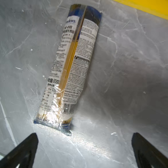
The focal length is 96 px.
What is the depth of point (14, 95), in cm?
22.2
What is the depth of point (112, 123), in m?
0.216
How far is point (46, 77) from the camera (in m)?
0.227
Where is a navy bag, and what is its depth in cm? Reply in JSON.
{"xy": [69, 59], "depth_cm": 19.9}
